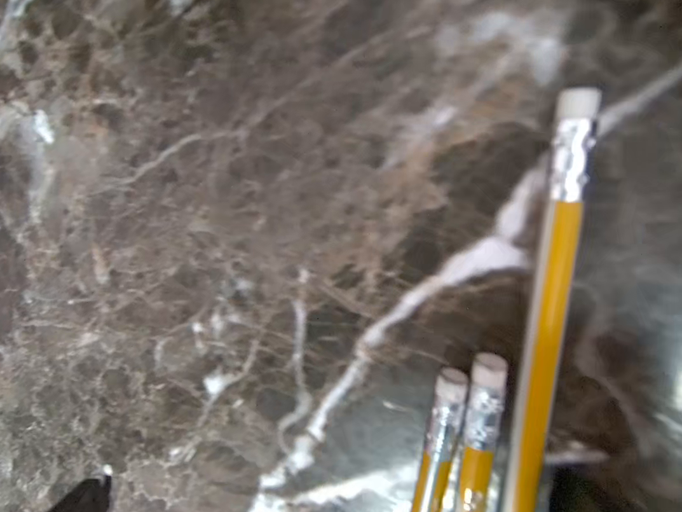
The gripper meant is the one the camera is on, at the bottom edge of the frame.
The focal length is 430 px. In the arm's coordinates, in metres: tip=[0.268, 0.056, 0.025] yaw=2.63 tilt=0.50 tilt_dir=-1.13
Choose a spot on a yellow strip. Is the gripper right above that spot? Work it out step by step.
Yellow strip: pixel (534, 408)
Going straight down, the gripper lands at: (362, 442)
Offset right in the picture: about 0.040 m
Offset up in the picture: about 0.021 m
Picture right, in the arm's axes = (cos(yaw), sin(yaw)) = (cos(2.63), sin(2.63)) = (-0.872, 0.490)
Picture up, in the arm's axes = (-sin(yaw), cos(yaw)) = (-0.490, -0.872)
Move = offset right * picture right + offset up * picture up = 0.040 * (-0.872, 0.490) + 0.021 * (-0.490, -0.872) = (-0.045, 0.001) m
Target = tip + move = (0.268, 0.056) + (-0.045, 0.001) = (0.223, 0.057) m
Length of the move = sqrt((-0.045)^2 + 0.001^2) = 0.045 m
Lined up (within 0.02 m)? 0.045 >= 0.02, so no
